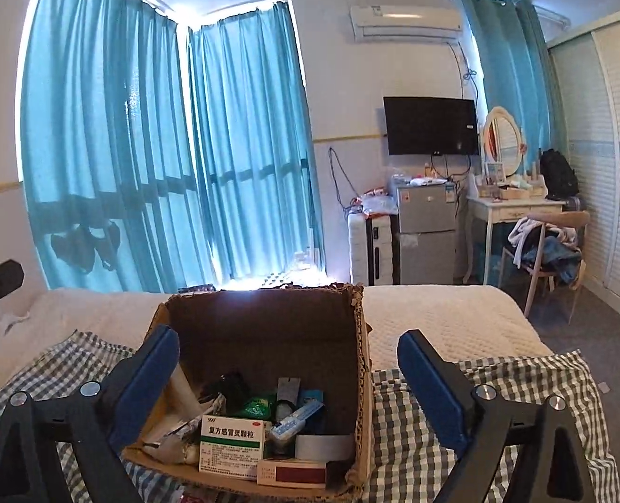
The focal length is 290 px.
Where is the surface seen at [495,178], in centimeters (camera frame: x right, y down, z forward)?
(133.3, -51.1, 173.1)

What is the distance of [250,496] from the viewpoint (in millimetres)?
188

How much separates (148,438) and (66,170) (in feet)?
3.913

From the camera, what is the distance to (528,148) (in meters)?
1.699

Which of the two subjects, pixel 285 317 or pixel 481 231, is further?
pixel 481 231

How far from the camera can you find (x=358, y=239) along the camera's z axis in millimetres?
1782

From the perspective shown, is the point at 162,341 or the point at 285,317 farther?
the point at 285,317

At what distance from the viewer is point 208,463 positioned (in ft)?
0.814

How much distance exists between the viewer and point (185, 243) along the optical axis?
195.8cm

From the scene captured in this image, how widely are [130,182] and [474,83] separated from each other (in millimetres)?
2428

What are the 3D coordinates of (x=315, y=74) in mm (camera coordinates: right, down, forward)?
(61, -1295, 1843)

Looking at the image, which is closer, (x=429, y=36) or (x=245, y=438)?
(x=245, y=438)

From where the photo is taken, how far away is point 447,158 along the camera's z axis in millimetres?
1883

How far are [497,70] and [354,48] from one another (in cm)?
115.2

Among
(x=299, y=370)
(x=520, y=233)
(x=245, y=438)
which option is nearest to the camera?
(x=245, y=438)

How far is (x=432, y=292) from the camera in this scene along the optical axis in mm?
598

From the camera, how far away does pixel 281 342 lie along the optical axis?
0.422 metres

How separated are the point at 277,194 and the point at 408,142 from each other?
106.4 centimetres

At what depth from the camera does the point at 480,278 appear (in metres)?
1.841

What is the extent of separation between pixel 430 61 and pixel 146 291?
95.37 inches

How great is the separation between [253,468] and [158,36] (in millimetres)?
2369

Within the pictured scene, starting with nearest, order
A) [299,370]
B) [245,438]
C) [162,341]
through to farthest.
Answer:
[162,341] < [245,438] < [299,370]

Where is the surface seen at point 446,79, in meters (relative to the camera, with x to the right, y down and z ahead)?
(1.039, -1.260, 1.706)
